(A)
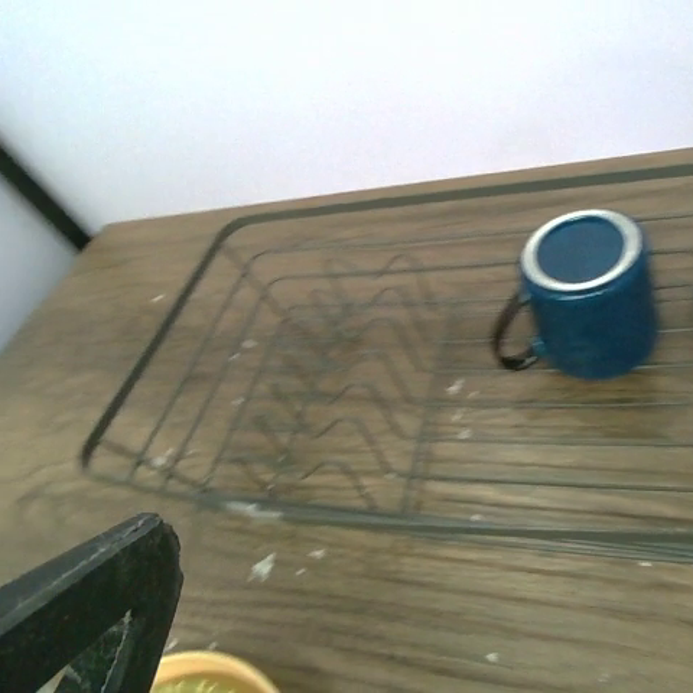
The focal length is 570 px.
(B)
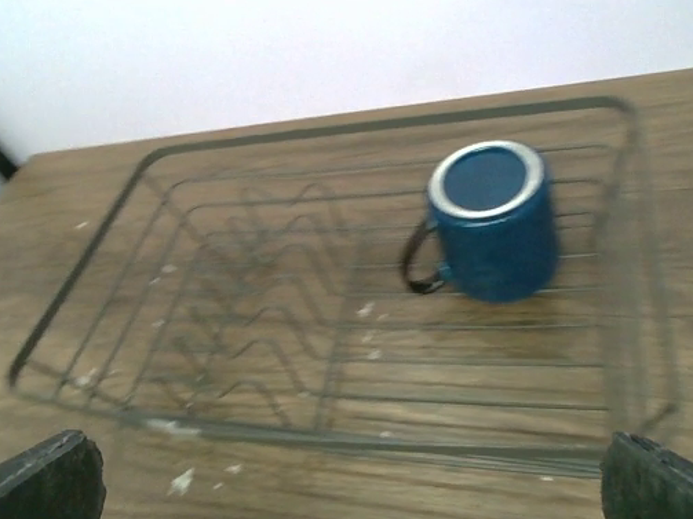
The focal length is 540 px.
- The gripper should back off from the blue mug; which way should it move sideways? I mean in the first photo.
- Left
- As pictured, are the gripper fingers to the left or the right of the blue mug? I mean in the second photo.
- Left
